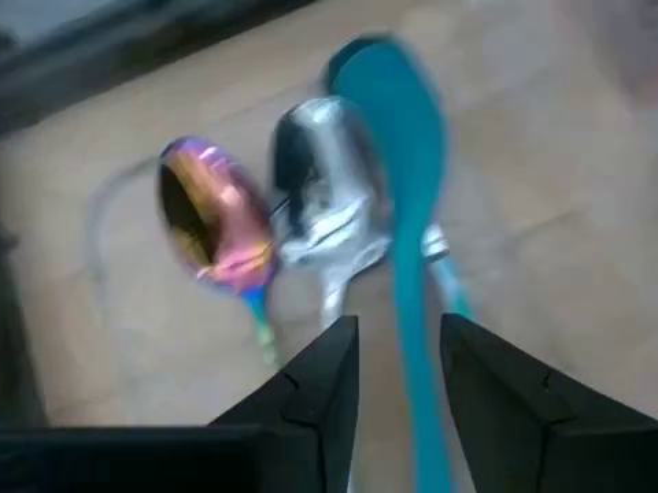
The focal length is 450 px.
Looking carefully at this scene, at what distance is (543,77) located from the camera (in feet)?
0.50

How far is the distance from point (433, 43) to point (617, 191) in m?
0.08

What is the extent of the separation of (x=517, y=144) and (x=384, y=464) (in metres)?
0.11

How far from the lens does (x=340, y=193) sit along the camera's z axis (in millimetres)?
136

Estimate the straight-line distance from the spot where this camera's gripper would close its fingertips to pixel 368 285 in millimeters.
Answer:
33

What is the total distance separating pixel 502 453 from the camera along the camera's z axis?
2.74 inches

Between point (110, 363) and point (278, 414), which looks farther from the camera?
point (110, 363)

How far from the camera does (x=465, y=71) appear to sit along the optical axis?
0.514 feet

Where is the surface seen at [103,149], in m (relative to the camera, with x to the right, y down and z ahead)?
(-0.082, -0.035, 0.166)

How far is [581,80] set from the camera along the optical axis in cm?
14.9

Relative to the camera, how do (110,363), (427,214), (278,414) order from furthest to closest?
(110,363), (427,214), (278,414)

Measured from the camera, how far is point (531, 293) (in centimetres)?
14.2

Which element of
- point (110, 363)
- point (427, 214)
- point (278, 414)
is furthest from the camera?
point (110, 363)

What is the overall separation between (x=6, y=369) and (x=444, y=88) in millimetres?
182

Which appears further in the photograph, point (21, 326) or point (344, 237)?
point (21, 326)

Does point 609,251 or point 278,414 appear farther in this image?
point 609,251

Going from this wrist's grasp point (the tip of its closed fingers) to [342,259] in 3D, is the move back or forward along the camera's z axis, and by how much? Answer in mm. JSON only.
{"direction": "forward", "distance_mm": 31}

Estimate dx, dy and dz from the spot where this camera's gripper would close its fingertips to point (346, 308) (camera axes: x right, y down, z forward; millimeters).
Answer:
(-11, 0, 33)

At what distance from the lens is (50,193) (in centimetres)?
16.9

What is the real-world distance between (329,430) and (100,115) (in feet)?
0.51

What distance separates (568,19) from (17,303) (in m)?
0.22

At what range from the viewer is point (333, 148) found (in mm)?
135

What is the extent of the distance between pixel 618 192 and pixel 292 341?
11.9cm

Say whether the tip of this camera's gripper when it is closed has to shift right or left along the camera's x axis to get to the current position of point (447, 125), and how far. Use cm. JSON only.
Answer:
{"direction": "right", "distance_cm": 2.5}

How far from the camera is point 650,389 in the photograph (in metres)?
0.13

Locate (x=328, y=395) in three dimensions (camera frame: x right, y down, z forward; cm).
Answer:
(0.0, 2.2, 6.6)

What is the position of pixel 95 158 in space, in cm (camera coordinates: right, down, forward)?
(-8.5, -3.2, 16.6)
